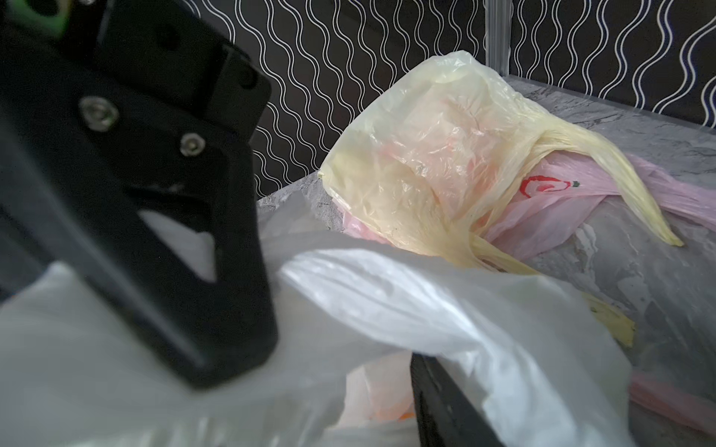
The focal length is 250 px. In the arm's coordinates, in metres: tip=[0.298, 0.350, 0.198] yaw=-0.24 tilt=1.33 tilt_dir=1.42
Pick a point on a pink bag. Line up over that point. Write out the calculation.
Pink bag: at (542, 209)
Going straight down, the gripper lands: below the picture
Gap right in the picture ≈ 0.199 m
Gap up in the picture ≈ 0.208 m
Picture right, in the arm's axes = (cos(yaw), sin(yaw)) = (cos(-0.24), sin(-0.24)) = (0.971, -0.238)
Picture up, in the arm's axes = (-sin(yaw), cos(yaw)) = (0.238, 0.971)
Move = gap right · picture right + gap up · picture up = 0.199 · (0.971, -0.238) + 0.208 · (0.238, 0.971) = (0.243, 0.155) m
Target = tip + move = (0.298, 0.350) + (0.243, 0.155) = (0.541, 0.505) m
Distance to move = √(0.243² + 0.155²) = 0.288 m
Lined up already (within 0.02 m)? 0.288 ≥ 0.02, so no
